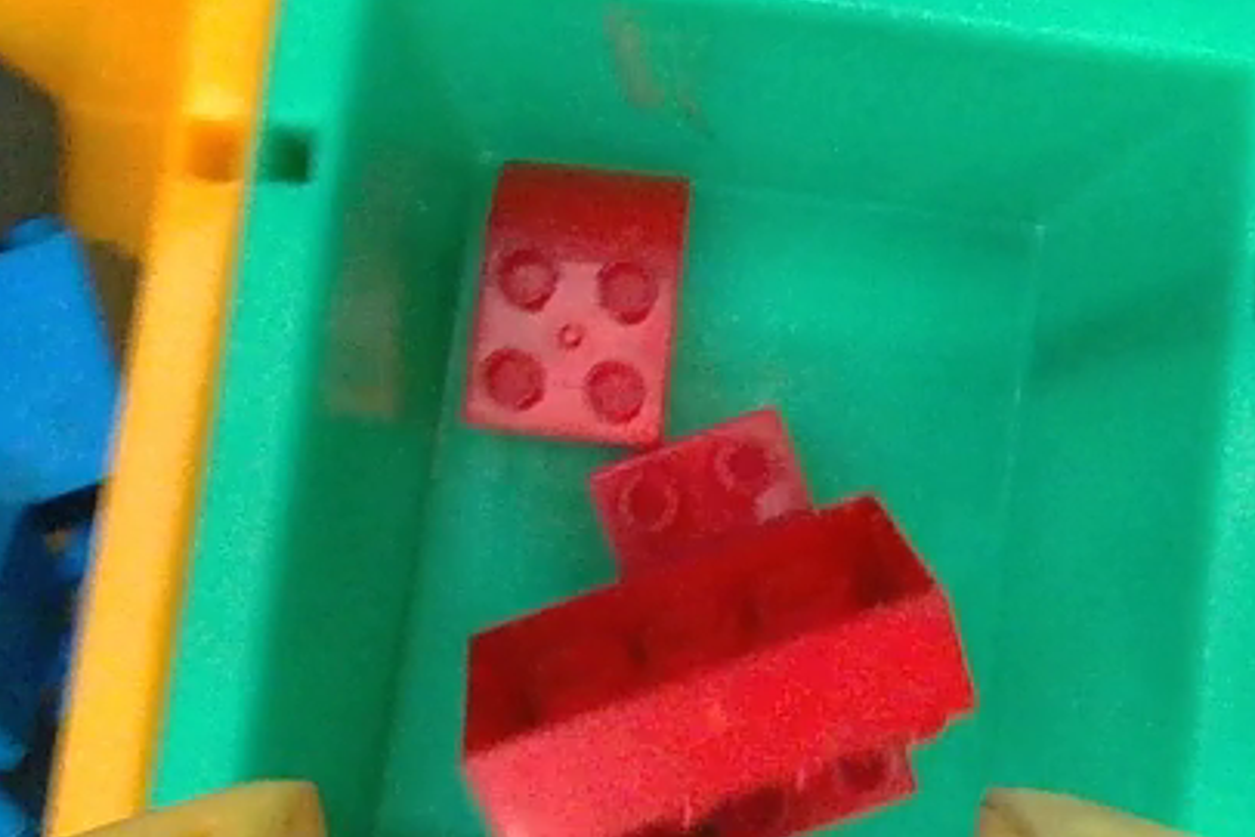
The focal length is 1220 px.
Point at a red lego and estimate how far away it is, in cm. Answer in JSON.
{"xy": [582, 254], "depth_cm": 19.3}
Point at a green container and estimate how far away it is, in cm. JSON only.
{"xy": [1006, 227], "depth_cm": 20.7}
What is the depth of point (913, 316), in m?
0.21
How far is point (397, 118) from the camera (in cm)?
15.6
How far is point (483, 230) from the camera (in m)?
0.19
